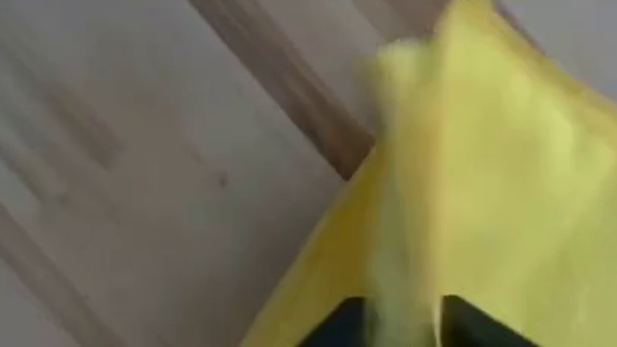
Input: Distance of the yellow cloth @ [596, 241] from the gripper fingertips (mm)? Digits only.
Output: 89
